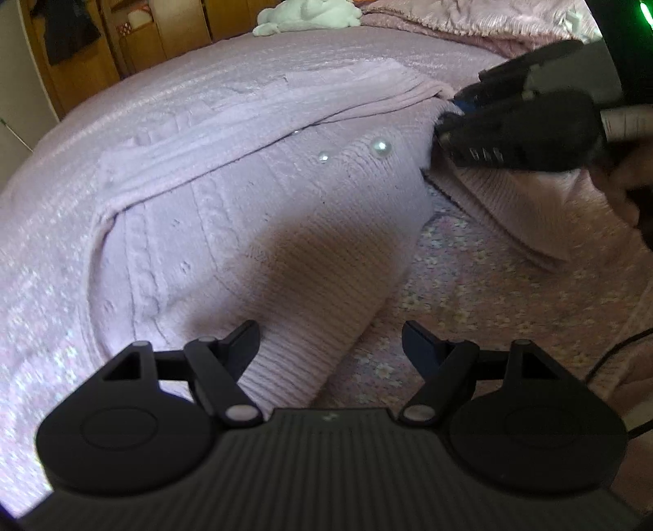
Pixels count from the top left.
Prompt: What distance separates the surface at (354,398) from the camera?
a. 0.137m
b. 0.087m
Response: a

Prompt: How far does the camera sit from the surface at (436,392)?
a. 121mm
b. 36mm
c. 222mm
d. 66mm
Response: d

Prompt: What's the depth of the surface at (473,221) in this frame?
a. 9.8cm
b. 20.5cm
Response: b

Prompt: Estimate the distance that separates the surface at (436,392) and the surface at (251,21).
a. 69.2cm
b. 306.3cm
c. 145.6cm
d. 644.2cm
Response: b

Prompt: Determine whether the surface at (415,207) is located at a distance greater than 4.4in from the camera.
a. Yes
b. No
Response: a

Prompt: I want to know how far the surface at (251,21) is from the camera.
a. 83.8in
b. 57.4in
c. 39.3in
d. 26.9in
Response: a

